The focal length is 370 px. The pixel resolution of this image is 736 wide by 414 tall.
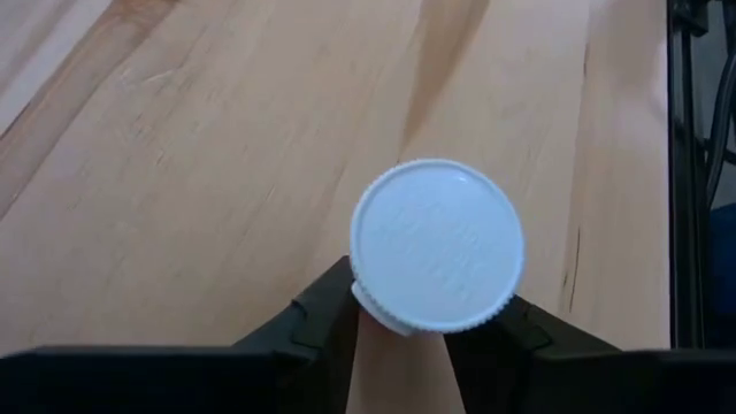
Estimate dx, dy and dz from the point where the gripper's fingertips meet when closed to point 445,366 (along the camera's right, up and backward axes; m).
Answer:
(0.015, -0.033, -0.013)

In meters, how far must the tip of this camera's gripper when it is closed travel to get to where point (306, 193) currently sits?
0.04

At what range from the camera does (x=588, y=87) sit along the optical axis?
0.19m

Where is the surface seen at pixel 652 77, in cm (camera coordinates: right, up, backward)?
(15.8, 7.4, -20.6)

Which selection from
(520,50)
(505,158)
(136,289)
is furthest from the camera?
(520,50)

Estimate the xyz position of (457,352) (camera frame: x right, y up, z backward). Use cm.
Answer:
(2.1, -3.4, -8.9)

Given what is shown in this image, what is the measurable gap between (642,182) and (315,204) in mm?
160

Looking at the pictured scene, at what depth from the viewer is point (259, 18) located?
0.457 feet

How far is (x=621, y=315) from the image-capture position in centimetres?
15.2

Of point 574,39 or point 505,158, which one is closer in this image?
point 505,158

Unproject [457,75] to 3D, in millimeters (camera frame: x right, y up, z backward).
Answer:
(38, 59, -162)

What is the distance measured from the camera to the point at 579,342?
0.201ft

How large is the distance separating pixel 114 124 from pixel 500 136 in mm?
142

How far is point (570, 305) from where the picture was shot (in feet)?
0.48

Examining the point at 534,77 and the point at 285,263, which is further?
the point at 534,77

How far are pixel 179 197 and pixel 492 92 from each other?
0.437 ft

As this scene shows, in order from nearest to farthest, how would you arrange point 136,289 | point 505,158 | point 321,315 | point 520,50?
point 321,315, point 136,289, point 505,158, point 520,50

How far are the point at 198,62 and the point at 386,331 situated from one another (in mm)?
111

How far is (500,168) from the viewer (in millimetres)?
154

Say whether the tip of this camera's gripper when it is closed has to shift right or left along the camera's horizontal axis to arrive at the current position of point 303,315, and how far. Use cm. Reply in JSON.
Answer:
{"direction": "left", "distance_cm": 2.2}

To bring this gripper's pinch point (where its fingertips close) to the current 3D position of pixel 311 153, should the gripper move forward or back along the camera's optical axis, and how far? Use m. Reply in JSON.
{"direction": "forward", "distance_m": 0.021}

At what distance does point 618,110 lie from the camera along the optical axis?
18.8 centimetres

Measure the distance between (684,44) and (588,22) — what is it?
0.200 feet

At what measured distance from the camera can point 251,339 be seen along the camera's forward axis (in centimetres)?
6.1

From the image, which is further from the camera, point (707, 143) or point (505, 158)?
point (707, 143)

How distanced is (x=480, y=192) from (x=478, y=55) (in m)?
0.13

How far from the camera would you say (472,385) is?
0.265ft
